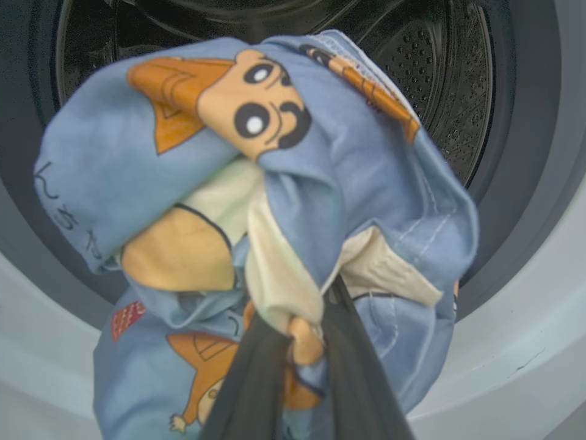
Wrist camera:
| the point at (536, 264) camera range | 17.0 centimetres |
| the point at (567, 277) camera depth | 17.5 centimetres |
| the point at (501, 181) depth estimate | 15.9 centimetres |
